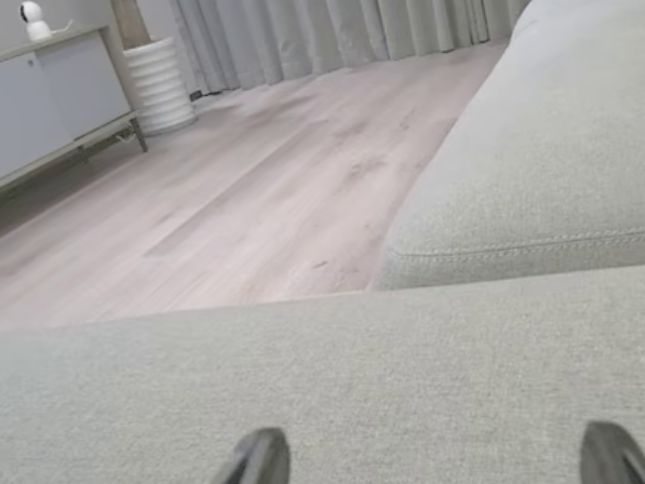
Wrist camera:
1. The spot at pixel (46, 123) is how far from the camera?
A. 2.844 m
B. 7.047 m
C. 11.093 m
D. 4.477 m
A
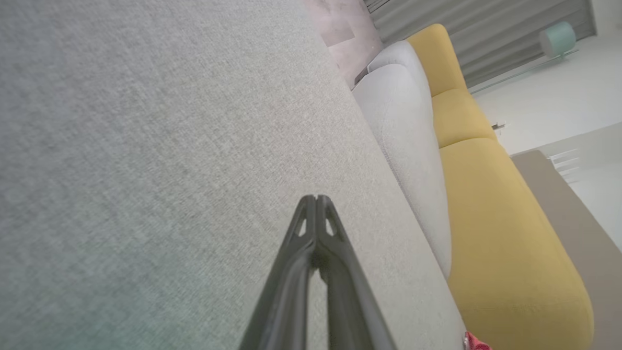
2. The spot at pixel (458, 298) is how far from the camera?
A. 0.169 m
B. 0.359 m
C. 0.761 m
C
